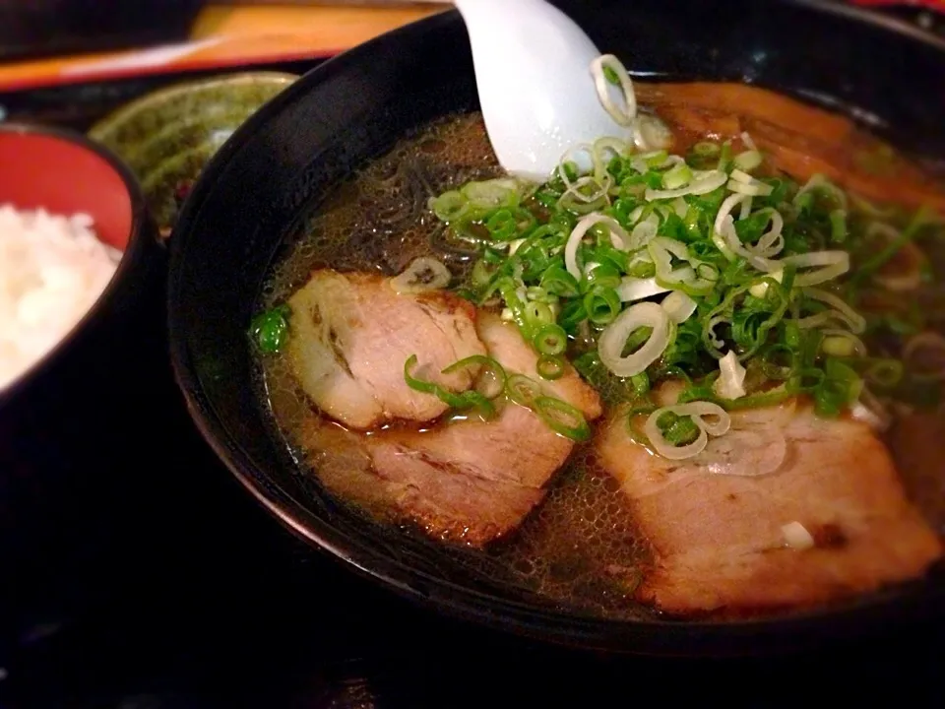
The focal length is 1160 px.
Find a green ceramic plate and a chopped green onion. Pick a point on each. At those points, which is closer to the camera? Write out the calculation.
Green ceramic plate: pixel (183, 131), depth ~ 36.7 cm
Chopped green onion: pixel (447, 394), depth ~ 26.6 cm
Compare the depths: 26.6 < 36.7
Closer: chopped green onion
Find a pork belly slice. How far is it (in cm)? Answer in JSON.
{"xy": [457, 457], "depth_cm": 26.1}
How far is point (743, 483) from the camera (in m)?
0.250
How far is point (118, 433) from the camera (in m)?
0.274
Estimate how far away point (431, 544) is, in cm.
25.0
